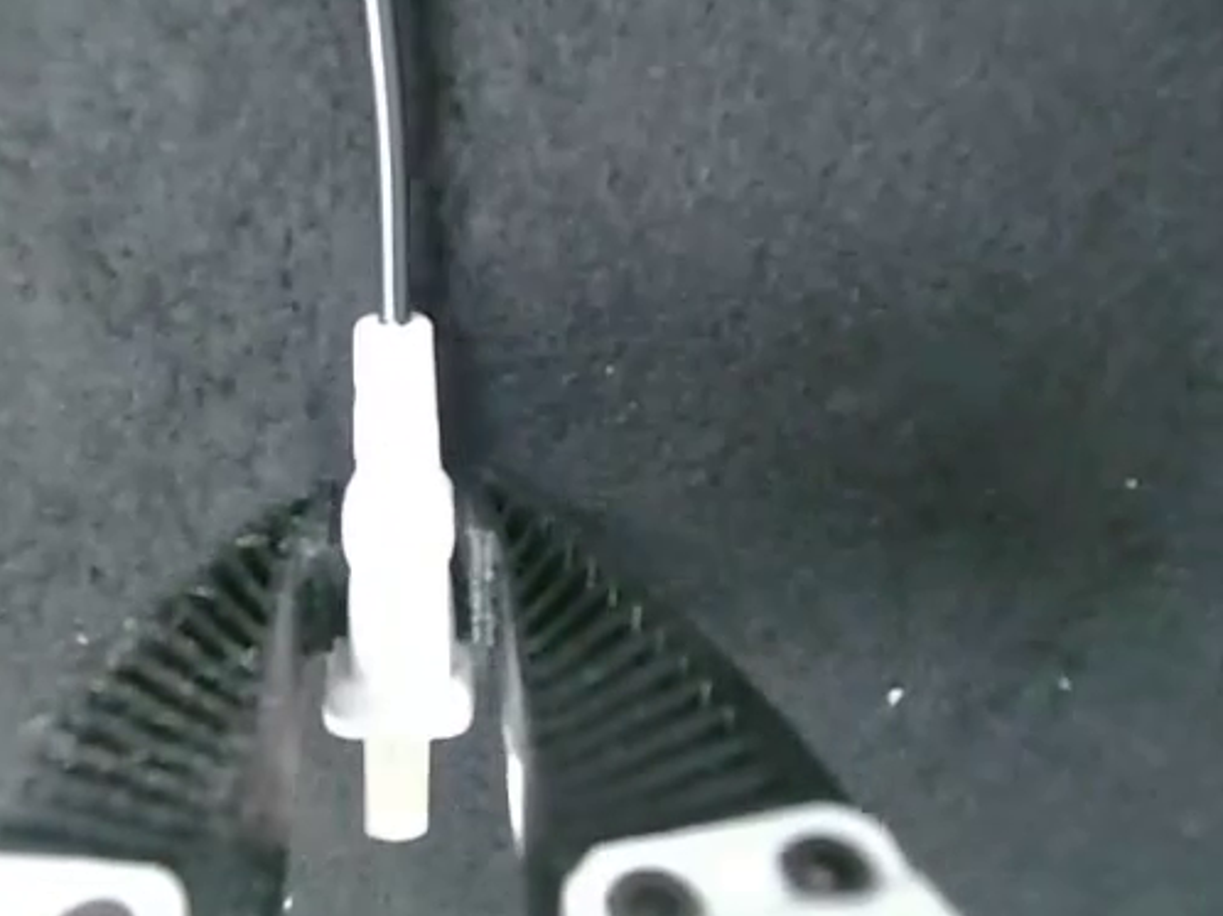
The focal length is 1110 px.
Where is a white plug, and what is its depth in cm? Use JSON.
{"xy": [399, 681], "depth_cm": 11.7}
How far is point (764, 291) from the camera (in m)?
0.112
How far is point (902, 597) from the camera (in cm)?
12.7
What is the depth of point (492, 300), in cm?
11.3
